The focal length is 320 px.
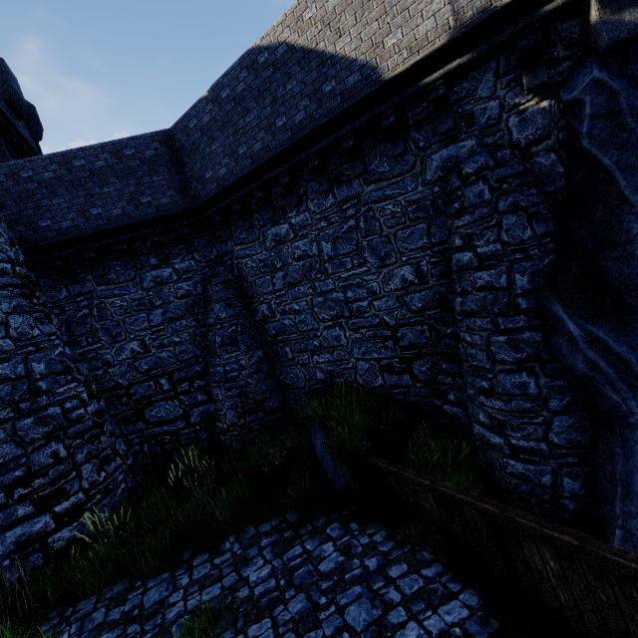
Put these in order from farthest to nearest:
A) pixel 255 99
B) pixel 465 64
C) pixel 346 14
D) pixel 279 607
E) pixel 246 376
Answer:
1. pixel 246 376
2. pixel 255 99
3. pixel 346 14
4. pixel 465 64
5. pixel 279 607

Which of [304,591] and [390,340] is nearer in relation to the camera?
[304,591]

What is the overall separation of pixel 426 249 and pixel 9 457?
1058 cm

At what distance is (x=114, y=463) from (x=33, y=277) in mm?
5721

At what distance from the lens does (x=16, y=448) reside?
7340 mm

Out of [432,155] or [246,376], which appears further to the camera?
[246,376]

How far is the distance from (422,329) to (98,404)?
9.33m

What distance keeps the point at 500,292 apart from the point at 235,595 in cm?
679

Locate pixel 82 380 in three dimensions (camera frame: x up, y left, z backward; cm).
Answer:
(-170, 658, -886)

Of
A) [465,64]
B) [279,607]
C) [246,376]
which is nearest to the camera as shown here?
[279,607]

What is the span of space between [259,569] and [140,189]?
35.2 feet

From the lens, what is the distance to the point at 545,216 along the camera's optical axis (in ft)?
18.5

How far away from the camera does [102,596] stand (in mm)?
6020

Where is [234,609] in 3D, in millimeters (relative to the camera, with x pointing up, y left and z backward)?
(-4505, 1306, -4945)

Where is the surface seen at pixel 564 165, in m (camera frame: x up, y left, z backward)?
(2.68, -4.30, -5.59)

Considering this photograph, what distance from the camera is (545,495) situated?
17.9 ft

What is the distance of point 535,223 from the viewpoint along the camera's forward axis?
5586mm

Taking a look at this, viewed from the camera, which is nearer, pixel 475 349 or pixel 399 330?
pixel 475 349

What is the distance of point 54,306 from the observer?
10453 mm

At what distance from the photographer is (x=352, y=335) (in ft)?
29.2

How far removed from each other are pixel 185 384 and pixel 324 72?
1007 cm

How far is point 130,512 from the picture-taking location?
8.19 meters

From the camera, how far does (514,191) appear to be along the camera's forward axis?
5.70 metres
